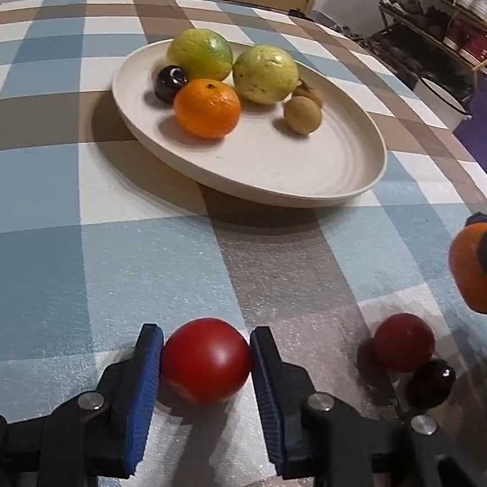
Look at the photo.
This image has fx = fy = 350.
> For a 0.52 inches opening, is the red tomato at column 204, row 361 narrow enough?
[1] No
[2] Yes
[1]
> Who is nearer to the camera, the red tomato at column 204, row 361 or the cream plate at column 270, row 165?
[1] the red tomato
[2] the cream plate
[1]
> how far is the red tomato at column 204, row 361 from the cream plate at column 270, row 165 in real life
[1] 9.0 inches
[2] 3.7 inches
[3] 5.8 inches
[3]
